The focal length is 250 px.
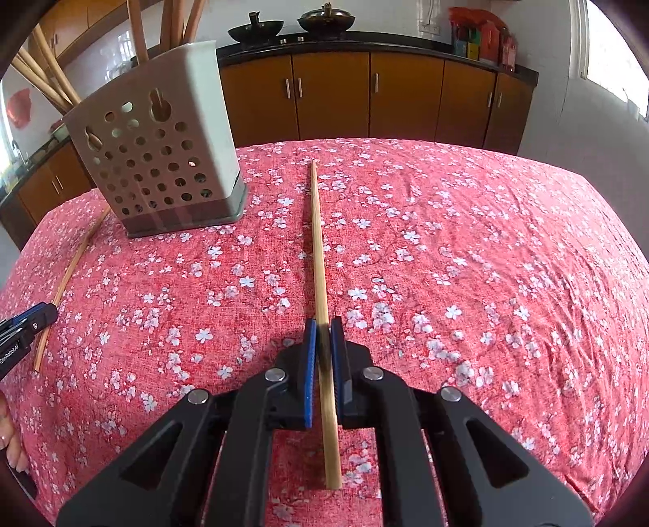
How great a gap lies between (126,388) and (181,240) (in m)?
0.12

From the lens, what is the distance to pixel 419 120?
1.15 metres

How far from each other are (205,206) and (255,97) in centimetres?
114.8

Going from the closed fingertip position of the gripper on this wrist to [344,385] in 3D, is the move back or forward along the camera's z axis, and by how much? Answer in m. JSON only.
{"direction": "back", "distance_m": 0.058}

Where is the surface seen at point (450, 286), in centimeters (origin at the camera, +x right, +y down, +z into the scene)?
(7.9, 1.5, 14.2)

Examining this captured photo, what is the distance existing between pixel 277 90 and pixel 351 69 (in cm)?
37.4

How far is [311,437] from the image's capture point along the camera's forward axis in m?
0.09

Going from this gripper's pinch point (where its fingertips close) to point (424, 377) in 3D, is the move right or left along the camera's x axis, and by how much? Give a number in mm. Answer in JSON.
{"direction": "right", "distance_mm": 49}

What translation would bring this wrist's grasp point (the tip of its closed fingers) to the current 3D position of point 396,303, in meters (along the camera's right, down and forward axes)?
(0.040, -0.014, 0.008)

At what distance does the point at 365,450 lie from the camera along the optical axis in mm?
88

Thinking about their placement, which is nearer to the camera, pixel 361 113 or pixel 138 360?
pixel 138 360

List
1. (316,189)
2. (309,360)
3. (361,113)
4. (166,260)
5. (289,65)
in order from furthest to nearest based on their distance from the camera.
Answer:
1. (361,113)
2. (289,65)
3. (316,189)
4. (166,260)
5. (309,360)

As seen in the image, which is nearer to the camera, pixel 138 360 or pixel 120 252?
pixel 138 360

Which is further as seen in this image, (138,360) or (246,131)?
(246,131)

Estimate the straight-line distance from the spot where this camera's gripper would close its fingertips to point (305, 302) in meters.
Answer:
0.02

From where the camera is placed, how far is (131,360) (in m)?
0.11

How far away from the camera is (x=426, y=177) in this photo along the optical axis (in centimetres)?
22.6

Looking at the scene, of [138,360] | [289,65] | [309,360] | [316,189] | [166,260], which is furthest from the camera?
[289,65]

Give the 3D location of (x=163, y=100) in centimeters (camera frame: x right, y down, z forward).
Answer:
(-9.9, -10.0, 10.5)

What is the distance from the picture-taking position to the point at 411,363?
114mm

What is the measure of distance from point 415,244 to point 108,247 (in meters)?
0.28

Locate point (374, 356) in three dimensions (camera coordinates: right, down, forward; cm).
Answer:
(2.5, 4.7, 11.9)

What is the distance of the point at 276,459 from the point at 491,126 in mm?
1775

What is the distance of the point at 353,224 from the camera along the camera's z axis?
183 millimetres

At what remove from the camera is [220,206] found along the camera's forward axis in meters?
0.18

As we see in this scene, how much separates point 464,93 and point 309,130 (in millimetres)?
920

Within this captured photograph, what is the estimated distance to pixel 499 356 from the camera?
0.358 ft
